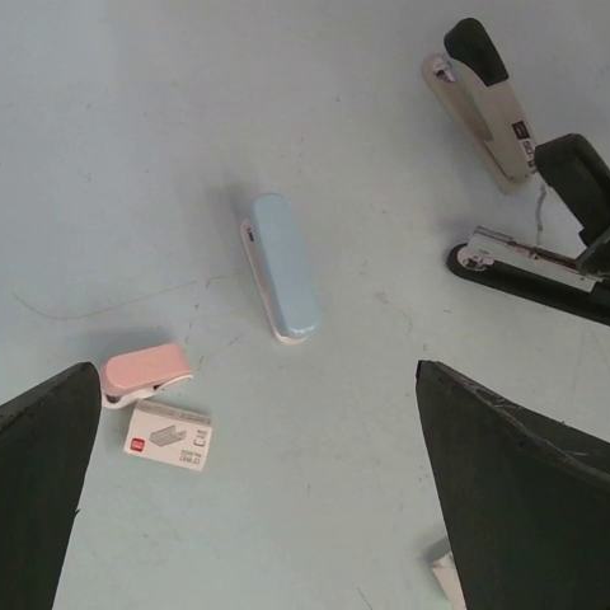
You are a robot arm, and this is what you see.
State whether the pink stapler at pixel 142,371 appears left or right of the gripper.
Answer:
left
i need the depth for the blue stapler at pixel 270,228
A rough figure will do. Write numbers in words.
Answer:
thirty-eight centimetres
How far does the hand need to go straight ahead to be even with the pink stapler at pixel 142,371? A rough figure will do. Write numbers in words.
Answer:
eleven centimetres
